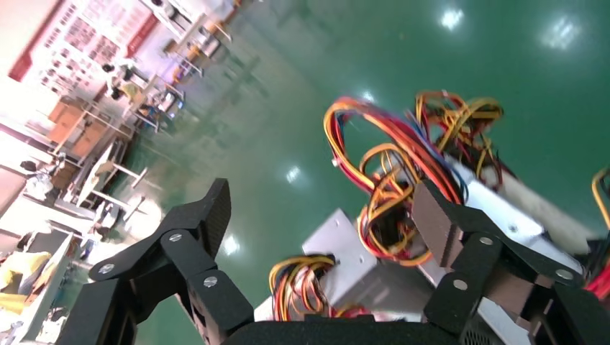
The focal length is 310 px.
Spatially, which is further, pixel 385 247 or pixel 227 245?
pixel 227 245

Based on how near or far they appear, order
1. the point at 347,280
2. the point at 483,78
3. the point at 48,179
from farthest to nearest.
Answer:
1. the point at 48,179
2. the point at 483,78
3. the point at 347,280

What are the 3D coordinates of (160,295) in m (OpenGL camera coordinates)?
(-0.049, -0.041, -0.106)

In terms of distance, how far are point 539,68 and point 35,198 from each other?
214.56 inches

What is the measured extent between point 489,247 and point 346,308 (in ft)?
0.76

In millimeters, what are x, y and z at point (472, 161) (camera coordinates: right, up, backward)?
(160, 14, -297)

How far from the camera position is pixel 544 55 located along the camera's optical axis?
144.8 cm

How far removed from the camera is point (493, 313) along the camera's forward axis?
0.683 feet

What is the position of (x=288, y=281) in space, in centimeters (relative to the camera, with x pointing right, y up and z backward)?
(-1.8, -11.0, -32.7)

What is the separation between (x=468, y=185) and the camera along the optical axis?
26.0cm

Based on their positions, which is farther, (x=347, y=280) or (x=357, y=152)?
(x=357, y=152)

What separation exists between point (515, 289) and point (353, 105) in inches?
7.85

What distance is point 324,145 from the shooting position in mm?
2424

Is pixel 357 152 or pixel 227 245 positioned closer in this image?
pixel 357 152

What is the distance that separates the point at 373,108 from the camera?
0.850 ft

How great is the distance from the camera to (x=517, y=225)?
22.6 cm

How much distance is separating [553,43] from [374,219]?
1762 millimetres

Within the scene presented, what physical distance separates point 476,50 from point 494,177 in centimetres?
174.4

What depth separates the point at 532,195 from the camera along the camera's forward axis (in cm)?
30.3

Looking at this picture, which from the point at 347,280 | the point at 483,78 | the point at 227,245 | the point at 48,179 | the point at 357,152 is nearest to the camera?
the point at 347,280

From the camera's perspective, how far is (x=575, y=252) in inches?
9.72

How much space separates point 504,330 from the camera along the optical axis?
7.87 inches

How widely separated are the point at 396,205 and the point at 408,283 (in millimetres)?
111
